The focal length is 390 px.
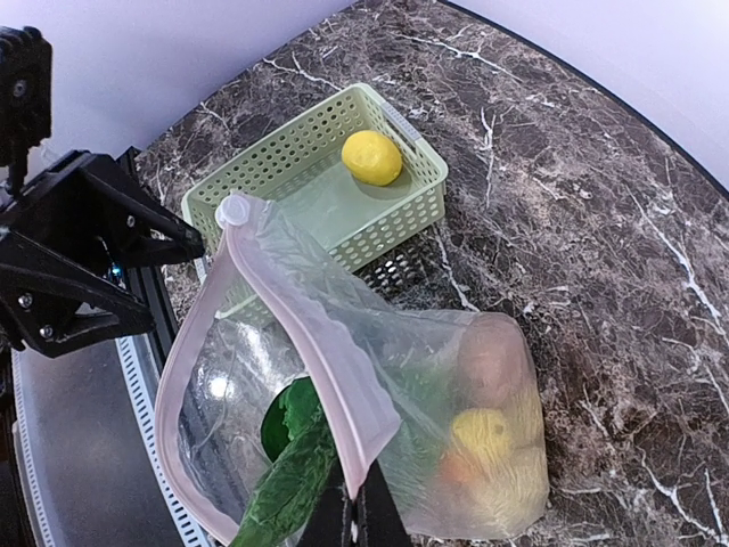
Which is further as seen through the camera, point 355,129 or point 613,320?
point 355,129

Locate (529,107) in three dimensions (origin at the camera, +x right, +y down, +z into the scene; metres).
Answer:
(0.248, -0.236, 0.481)

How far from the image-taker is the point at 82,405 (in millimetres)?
518

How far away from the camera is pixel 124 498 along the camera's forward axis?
431 mm

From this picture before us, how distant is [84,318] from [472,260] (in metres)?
0.377

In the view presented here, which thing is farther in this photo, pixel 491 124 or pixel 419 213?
pixel 491 124

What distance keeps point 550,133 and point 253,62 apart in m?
0.623

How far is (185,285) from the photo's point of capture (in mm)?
537

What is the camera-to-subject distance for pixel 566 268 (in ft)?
1.268

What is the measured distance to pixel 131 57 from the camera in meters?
0.608

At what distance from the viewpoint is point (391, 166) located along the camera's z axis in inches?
18.18

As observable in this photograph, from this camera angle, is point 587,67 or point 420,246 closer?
point 420,246

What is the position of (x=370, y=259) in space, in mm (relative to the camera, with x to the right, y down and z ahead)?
(19, -17, 451)

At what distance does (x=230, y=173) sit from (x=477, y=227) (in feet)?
1.076

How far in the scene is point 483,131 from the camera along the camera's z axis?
1.600 feet

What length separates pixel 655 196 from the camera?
378 mm

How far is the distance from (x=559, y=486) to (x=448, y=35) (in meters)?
0.688
